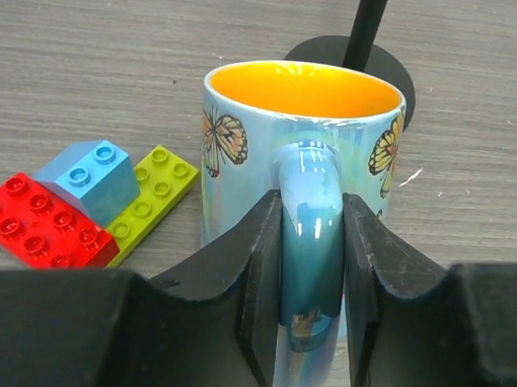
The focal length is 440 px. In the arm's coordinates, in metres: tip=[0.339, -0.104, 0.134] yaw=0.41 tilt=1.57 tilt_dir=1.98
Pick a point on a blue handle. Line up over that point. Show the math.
Blue handle: at (308, 170)
Where the gripper would land: (309, 204)
Error right in the picture ≈ -0.004 m
Error up in the picture ≈ 0.001 m
Picture right, in the arm's axes = (cos(yaw), sin(yaw)) = (cos(0.41), sin(0.41)) = (0.917, 0.399)
Picture up, in the arm's axes = (-sin(yaw), cos(yaw)) = (-0.399, 0.917)
Move = error right × picture right + error up × picture up = -0.004 × (0.917, 0.399) + 0.001 × (-0.399, 0.917) = (-0.004, -0.001) m
Target = tip + move = (0.339, -0.104) + (-0.004, -0.001) = (0.335, -0.105) m
Length of the move = √((-0.004)² + (-0.001)²) = 0.004 m
Lined up already (within 0.02 m)? 0.004 < 0.02, so yes
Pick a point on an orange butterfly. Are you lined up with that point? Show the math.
Orange butterfly: at (225, 137)
Where the gripper would land: (309, 204)
Error right in the picture ≈ -0.032 m
Error up in the picture ≈ 0.022 m
Picture right, in the arm's axes = (cos(yaw), sin(yaw)) = (cos(0.41), sin(0.41)) = (0.917, 0.399)
Picture up, in the arm's axes = (-sin(yaw), cos(yaw)) = (-0.399, 0.917)
Move = error right × picture right + error up × picture up = -0.032 × (0.917, 0.399) + 0.022 × (-0.399, 0.917) = (-0.038, 0.007) m
Target = tip + move = (0.339, -0.104) + (-0.038, 0.007) = (0.301, -0.097) m
Length of the move = √((-0.038)² + 0.007²) = 0.039 m
Lined up (within 0.02 m)? 0.039 ≥ 0.02, so no
